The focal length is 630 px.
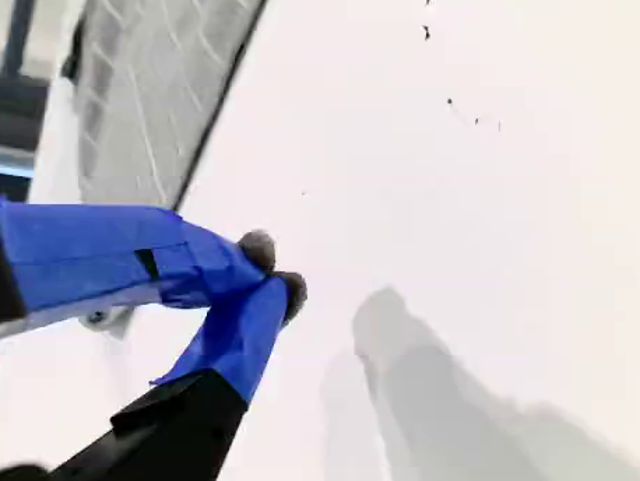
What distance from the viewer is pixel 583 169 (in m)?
0.108

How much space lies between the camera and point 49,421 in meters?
0.468

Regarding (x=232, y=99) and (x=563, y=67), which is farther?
(x=232, y=99)

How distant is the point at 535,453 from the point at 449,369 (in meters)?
0.025

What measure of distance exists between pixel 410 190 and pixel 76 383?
1.102ft

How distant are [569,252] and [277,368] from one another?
0.108 meters

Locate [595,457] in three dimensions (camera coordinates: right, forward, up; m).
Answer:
(0.044, 0.102, -0.035)

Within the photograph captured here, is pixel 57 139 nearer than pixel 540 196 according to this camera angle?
No

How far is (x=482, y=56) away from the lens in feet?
0.428

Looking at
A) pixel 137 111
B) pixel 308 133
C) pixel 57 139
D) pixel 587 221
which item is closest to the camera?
pixel 587 221

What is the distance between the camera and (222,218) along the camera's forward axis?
9.49 inches

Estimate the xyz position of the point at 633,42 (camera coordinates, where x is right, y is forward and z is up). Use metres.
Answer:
(0.051, 0.102, 0.032)

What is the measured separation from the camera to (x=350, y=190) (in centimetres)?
16.8

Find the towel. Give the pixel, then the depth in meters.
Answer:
(164,41), 0.316 meters

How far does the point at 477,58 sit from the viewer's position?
132 millimetres

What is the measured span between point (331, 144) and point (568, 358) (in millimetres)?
93

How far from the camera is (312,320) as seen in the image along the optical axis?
0.585 ft

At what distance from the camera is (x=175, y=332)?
272 millimetres
